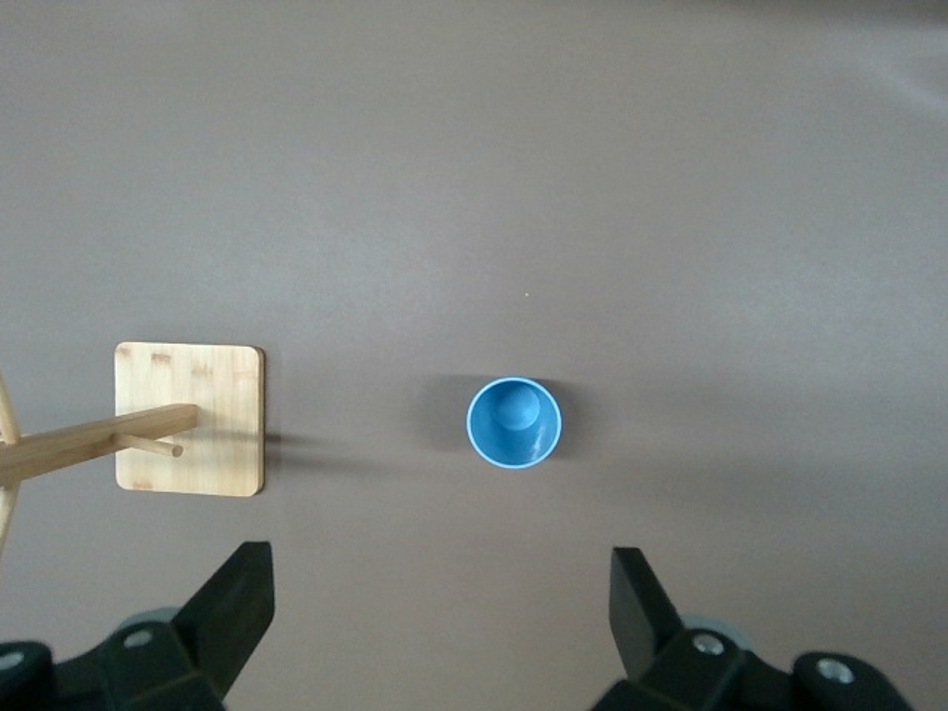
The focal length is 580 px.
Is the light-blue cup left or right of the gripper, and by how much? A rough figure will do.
right 46 millimetres

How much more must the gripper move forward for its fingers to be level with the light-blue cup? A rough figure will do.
417 millimetres

